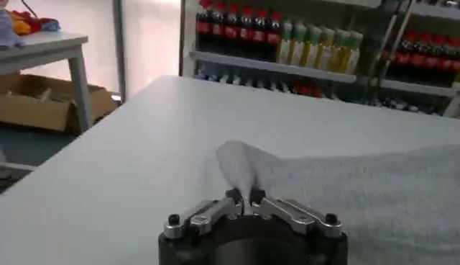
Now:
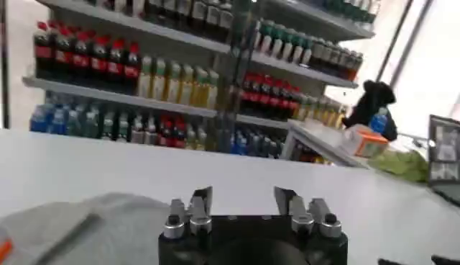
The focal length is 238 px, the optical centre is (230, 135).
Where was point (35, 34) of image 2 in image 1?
[197, 13]
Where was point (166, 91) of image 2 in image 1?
[304, 57]
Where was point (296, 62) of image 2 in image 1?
out of view
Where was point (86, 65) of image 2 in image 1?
[236, 36]
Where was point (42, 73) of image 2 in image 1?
[201, 47]
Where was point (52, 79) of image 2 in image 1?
[208, 51]
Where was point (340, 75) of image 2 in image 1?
out of view
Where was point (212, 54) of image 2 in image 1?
[349, 13]
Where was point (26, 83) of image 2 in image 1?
[191, 56]
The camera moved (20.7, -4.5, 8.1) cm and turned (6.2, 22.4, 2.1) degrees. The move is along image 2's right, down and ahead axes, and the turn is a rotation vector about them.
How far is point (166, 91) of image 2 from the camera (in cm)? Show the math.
In image 1: (304, 57)
Lens distortion: small
Corrected for the turn = (304, 57) rotated by (-6.2, -22.4, -2.1) degrees = (206, 87)
Disparity in x = 206 - 166 = 40 px
Pixels from centre = 206 - 230 = -24 px
Depth = (focal length * move right - pixels from centre * move ahead) / disparity = (238 * 20.7 - (-24) * 8.1) / 40 = (4926.6 - (-194.4)) / 40 = 5121 / 40 = 128.0 cm
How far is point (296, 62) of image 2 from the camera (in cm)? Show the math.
In image 1: out of view, so can't triangulate
Estimated depth ~ 148.5 cm
